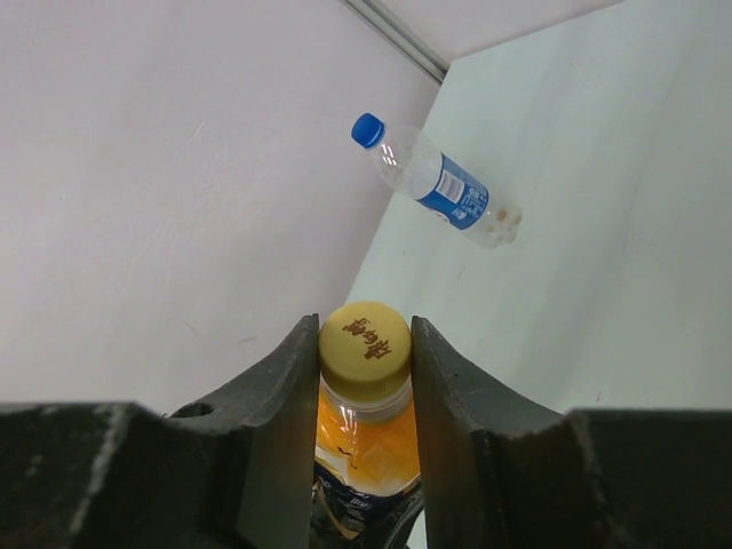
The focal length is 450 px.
Input: For this image, determine the depth of the yellow-orange cap at column 365, row 334. In inches, please. Tell me briefly.
Output: It's 5.3 inches away.
Input: How far is the surface at column 159, row 254 from me, looking through this camera, in inches? Tell me briefly.
Output: The depth is 26.9 inches.
Input: Please compute the straight-line distance between the yellow-orange cap at column 365, row 334 and the surface at column 423, row 90. In inches, please. Tell me briefly.
Output: About 32.6 inches.
